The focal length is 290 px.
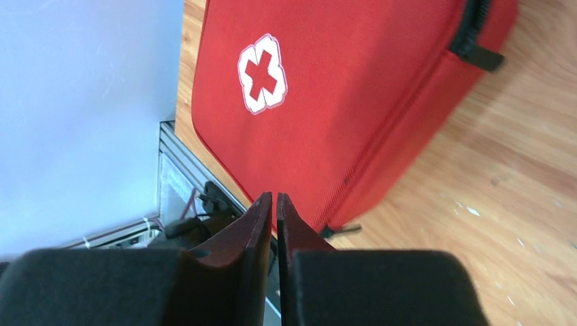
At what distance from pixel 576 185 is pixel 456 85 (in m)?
0.114

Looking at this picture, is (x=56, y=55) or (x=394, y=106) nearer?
(x=394, y=106)

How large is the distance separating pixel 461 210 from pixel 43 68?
0.606m

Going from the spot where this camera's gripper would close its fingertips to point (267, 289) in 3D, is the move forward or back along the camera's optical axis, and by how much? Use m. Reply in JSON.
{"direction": "back", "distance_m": 0.101}

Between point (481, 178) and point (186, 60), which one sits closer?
point (481, 178)

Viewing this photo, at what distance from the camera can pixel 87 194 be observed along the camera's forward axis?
0.626 metres

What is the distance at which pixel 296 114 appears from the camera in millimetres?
230

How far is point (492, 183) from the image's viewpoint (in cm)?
23.4

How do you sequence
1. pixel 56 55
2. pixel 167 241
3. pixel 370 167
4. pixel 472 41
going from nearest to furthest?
1. pixel 472 41
2. pixel 370 167
3. pixel 167 241
4. pixel 56 55

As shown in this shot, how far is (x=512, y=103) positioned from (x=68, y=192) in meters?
0.733

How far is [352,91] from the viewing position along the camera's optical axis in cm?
19.6

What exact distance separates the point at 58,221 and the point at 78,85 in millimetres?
308

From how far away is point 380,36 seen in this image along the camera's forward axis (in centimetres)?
17.5

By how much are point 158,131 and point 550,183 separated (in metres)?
0.667

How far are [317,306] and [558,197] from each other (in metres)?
0.262

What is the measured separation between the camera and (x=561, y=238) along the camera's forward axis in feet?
0.693

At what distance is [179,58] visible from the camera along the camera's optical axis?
543 mm

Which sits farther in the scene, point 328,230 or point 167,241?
point 167,241

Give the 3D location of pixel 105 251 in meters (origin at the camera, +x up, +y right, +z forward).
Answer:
(-0.010, -0.021, 0.034)

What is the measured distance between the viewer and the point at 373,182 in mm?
218

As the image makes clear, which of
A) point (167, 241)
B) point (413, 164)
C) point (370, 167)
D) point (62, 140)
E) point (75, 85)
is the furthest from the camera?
point (62, 140)

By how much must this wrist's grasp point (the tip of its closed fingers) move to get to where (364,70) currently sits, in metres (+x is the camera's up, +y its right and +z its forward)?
(0.078, 0.056, 0.038)

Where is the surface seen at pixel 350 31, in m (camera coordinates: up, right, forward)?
(0.083, 0.041, 0.185)

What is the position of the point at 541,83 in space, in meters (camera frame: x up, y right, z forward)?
(0.054, 0.177, 0.201)

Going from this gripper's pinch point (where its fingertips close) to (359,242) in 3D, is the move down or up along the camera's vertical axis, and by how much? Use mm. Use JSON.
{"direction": "down", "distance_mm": 76}

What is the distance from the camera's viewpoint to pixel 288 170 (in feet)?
0.825

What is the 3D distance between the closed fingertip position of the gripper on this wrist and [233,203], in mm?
384
